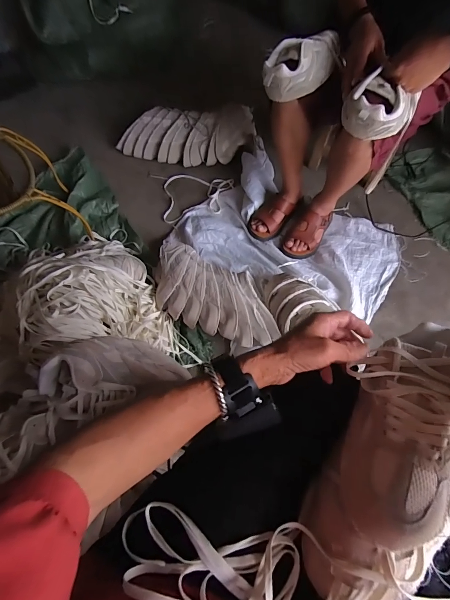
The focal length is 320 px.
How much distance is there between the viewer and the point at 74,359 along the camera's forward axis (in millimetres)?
592

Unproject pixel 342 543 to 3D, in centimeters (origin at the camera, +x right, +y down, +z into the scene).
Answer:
(11.5, 23.9, 31.3)

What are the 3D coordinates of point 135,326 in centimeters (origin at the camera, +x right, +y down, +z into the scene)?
(-26.1, 7.7, 93.5)

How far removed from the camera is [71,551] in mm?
203

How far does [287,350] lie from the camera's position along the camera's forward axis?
1.066ft

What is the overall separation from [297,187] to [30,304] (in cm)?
99.2

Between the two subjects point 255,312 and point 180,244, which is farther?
point 180,244

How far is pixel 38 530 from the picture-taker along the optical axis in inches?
7.44

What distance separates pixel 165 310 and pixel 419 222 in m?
1.139

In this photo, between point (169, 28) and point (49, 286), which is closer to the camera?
point (49, 286)

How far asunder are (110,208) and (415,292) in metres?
1.359

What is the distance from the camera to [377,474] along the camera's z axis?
318 mm

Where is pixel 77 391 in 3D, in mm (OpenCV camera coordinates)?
(-268, 166, 581)

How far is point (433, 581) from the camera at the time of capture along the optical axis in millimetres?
347

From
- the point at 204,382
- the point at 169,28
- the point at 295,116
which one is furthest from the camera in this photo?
the point at 169,28

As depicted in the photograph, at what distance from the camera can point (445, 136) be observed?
153.0 centimetres

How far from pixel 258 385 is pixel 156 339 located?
665mm

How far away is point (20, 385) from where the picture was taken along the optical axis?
88.0cm

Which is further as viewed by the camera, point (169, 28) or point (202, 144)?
point (169, 28)

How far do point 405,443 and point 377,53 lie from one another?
932 millimetres

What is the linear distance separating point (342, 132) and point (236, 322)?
595mm

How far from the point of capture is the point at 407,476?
0.306 metres

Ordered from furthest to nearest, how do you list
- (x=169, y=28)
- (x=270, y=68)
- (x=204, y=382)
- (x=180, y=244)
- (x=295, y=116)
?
(x=169, y=28) → (x=180, y=244) → (x=295, y=116) → (x=270, y=68) → (x=204, y=382)
